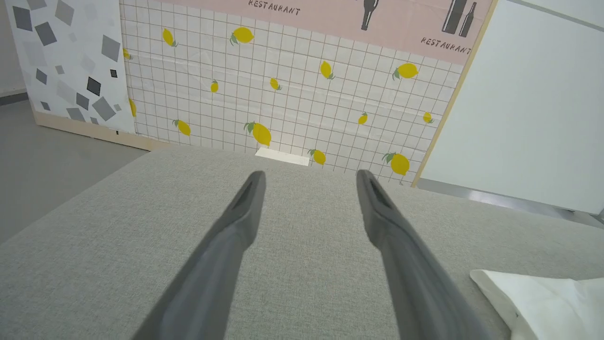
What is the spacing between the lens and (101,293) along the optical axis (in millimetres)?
191

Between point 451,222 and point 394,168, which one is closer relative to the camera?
point 451,222

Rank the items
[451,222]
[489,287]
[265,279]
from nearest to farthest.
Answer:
[265,279] < [489,287] < [451,222]

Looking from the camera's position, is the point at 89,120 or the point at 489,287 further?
the point at 89,120

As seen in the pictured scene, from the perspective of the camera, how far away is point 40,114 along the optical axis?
3.362 feet

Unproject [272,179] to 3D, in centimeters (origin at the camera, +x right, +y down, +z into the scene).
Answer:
(-4.7, 3.1, 39.2)

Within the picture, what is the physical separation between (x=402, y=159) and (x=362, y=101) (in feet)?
0.96

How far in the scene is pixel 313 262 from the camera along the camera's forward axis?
25.4 cm

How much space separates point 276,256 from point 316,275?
4.7 centimetres

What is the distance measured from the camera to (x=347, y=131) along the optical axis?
35.86 inches

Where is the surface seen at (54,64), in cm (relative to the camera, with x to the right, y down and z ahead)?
(-101.3, -39.5, 90.6)

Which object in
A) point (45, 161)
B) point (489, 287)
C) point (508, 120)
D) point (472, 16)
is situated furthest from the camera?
point (508, 120)

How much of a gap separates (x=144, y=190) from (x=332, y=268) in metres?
0.27

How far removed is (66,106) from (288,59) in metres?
1.01

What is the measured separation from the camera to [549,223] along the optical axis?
17.20 inches

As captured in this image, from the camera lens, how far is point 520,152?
104.8cm

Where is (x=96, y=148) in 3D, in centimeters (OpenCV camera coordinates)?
(-90.3, -5.7, 100.5)

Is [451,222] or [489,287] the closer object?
[489,287]

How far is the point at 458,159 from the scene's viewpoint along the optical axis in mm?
1094

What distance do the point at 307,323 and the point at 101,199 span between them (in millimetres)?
294

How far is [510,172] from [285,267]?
1.34m

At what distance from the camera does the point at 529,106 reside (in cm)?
95.8

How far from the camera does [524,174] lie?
1092mm
